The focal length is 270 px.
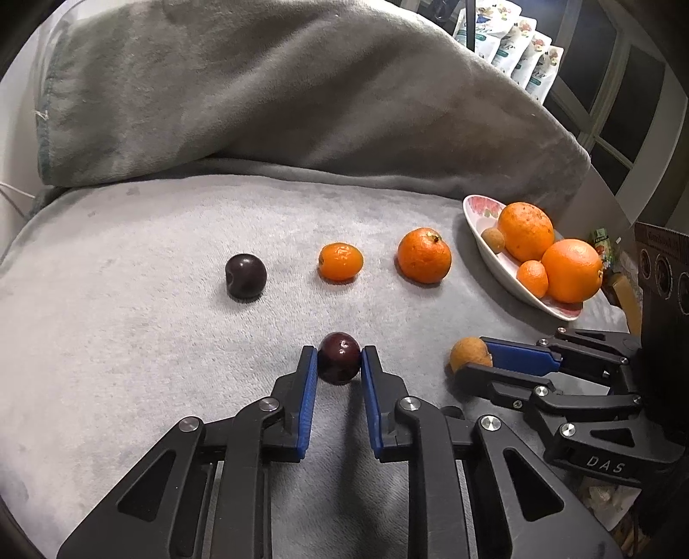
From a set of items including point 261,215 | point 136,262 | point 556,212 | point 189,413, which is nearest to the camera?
point 189,413

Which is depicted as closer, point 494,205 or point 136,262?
point 136,262

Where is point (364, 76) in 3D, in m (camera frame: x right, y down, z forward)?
(0.023, -0.193, 0.188)

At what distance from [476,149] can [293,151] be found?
8.94 inches

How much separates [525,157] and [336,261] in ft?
1.18

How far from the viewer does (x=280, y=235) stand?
0.18 metres

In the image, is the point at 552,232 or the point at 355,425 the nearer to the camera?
the point at 355,425

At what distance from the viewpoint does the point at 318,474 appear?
9.3 centimetres

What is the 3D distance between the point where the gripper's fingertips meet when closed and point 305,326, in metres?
0.03

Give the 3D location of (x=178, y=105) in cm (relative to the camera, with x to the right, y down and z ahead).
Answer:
(-13.5, -15.2, 15.3)

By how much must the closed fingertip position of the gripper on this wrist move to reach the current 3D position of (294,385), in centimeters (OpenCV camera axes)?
(-1.6, 0.2, -3.9)

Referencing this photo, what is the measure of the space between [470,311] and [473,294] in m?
0.02

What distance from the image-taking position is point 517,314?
0.20 meters

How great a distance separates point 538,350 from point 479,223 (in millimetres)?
174

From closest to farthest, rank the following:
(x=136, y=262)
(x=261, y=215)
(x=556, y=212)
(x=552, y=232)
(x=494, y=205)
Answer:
(x=136, y=262) < (x=261, y=215) < (x=552, y=232) < (x=494, y=205) < (x=556, y=212)

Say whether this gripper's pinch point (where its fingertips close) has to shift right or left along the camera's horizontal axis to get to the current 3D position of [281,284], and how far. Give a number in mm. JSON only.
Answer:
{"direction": "left", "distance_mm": 34}

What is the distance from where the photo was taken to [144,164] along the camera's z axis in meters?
0.18

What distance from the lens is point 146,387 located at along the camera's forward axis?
3.73 inches

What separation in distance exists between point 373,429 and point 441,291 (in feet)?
0.45

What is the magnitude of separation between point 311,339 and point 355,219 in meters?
0.12

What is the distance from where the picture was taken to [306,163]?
0.26 meters

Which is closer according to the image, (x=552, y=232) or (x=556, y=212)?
(x=552, y=232)

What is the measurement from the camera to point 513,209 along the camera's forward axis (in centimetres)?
23.5

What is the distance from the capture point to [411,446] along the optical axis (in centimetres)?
6.6

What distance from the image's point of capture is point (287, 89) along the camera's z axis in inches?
6.77

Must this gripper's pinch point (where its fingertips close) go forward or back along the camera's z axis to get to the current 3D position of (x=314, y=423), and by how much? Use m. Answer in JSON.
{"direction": "back", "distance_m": 0.021}

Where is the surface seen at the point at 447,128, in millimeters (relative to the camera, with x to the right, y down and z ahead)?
(120, -174, 238)
